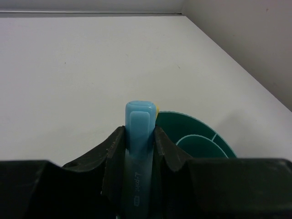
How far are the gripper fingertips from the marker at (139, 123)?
2.6 centimeters

